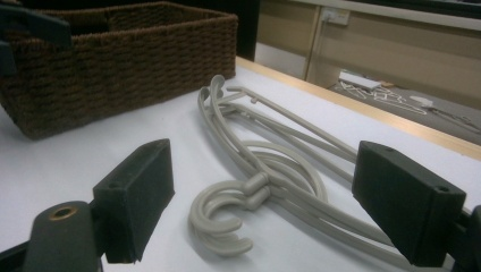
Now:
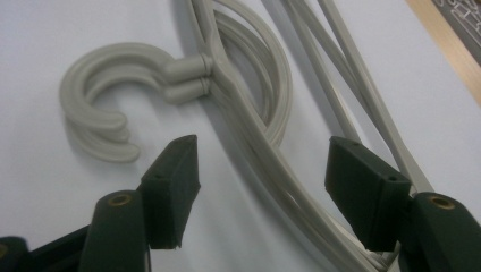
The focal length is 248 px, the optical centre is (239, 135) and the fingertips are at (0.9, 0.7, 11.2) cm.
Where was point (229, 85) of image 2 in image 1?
[283, 182]
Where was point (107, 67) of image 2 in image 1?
[208, 201]
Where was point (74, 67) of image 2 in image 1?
[193, 203]
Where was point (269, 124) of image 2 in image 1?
[316, 192]
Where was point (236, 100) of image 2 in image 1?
[290, 187]
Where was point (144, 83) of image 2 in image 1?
[231, 203]
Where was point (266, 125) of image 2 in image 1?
[314, 193]
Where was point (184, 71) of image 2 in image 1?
[255, 184]
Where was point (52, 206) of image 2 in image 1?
out of view
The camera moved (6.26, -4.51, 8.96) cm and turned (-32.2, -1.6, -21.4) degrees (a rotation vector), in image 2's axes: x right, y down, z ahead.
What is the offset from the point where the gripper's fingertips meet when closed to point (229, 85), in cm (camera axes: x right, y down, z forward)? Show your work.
In image 1: (283, 182)
Lens distortion: small
Without the rotation = (283, 182) rotated by (32.2, 1.6, 21.4) degrees = (298, 56)
Disparity in x = 298 - 229 = 69 px
Pixels from centre = 298 - 239 = 59 px
Depth = (focal length · move right - pixels from centre · move ahead) / disparity = (248 · 6.26 - 59 · 8.96) / 69 = (1552.48 - 528.64) / 69 = 1023.84 / 69 = 14.8 cm
Right of the camera = (x - centre x) · depth / focal length = (229 - 239) · 14.8 / 248 = -0.6 cm
Down from the camera = (y - centre y) · depth / focal length = (85 - 135) · 14.8 / 248 = -3.0 cm
From the fingertips = (right, down, depth) - fingertips = (-0.6, -3.0, 14.8) - (0.9, 0.7, 11.2) = (-1.5, -3.7, 3.6) cm
Would closing now pinch that exact spot? no
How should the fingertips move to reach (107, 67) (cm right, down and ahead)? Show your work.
In image 1: (208, 201)
Lens distortion: small
Without the rotation = (208, 201) rotated by (32.2, 1.6, 21.4) degrees = (219, 46)
Disparity in x = 219 - 107 = 112 px
Pixels from centre = 219 - 239 = -20 px
Depth = (focal length · move right - pixels from centre · move ahead) / disparity = (248 · 6.26 - (-20) · 8.96) / 112 = (1552.48 - (-179.2)) / 112 = 1731.68 / 112 = 15.5 cm
Right of the camera = (x - centre x) · depth / focal length = (107 - 239) · 15.5 / 248 = -8.2 cm
Down from the camera = (y - centre y) · depth / focal length = (67 - 135) · 15.5 / 248 = -4.2 cm
From the fingertips = (right, down, depth) - fingertips = (-8.2, -4.2, 15.5) - (0.9, 0.7, 11.2) = (-9.1, -4.9, 4.3) cm
Would closing now pinch that exact spot? no
